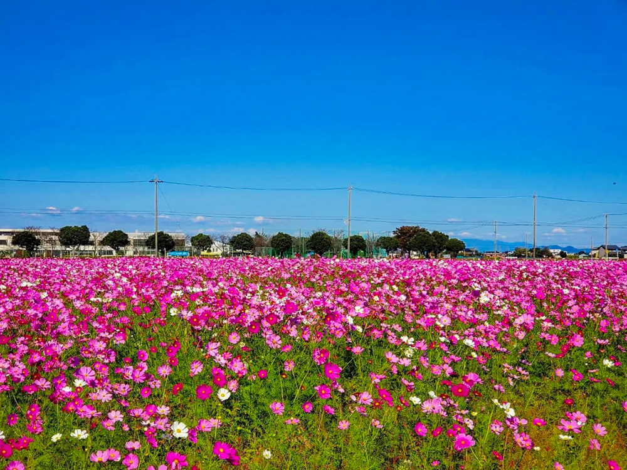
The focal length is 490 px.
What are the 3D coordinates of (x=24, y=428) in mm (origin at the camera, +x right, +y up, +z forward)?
(-2028, -1355, 3434)

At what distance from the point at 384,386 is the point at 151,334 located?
2.40 m

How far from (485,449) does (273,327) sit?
6.33 feet

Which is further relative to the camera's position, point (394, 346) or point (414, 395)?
point (394, 346)

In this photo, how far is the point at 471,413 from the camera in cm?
377

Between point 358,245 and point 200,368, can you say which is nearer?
point 200,368

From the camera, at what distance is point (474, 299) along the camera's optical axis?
6227mm

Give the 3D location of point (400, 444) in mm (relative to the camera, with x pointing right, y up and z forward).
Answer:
(630, -1511, 3529)

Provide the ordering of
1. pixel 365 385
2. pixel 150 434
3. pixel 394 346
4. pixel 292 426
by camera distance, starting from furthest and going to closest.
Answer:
pixel 394 346, pixel 365 385, pixel 292 426, pixel 150 434

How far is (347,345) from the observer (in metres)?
4.81

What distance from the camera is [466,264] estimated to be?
1209 centimetres

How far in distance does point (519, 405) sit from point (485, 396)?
1.18 feet

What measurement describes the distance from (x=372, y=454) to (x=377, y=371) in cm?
91

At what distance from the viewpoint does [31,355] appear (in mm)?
3734

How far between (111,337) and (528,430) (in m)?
3.60

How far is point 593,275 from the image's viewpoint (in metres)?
10.1

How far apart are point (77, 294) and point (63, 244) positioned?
69.8 m

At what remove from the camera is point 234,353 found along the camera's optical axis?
4145 mm

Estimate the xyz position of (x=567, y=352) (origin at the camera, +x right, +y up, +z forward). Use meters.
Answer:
(2.74, -1.27, 5.29)

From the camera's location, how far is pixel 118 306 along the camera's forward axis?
514 cm

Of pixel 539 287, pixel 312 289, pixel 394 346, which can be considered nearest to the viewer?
pixel 394 346

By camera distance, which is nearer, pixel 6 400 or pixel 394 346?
pixel 6 400

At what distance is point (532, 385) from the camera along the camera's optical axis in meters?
4.90
